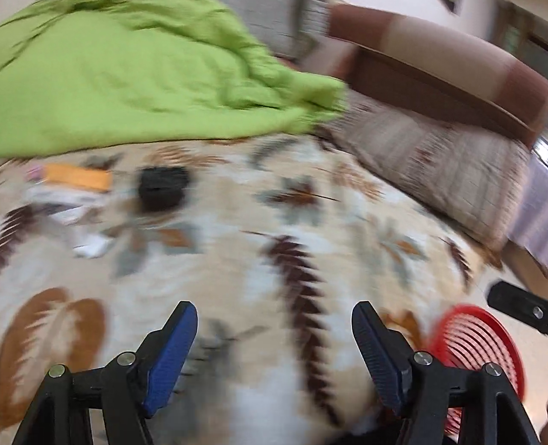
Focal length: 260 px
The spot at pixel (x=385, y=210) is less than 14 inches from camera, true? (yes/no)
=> no
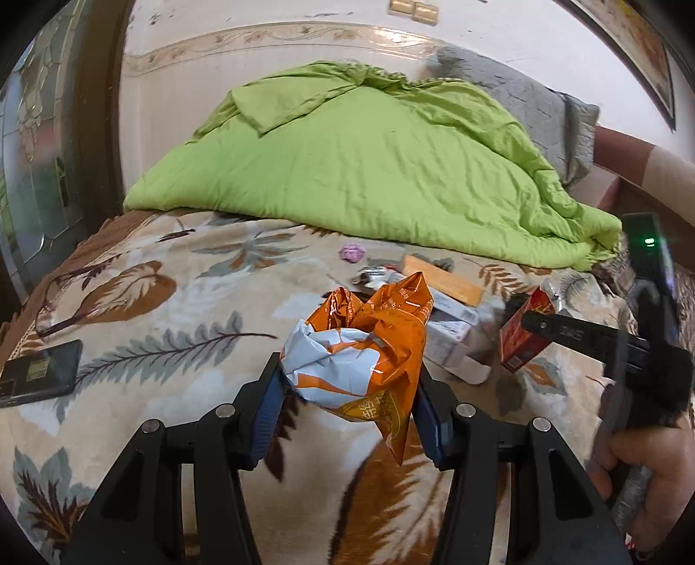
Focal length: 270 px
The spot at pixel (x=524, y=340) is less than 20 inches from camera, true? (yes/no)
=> yes
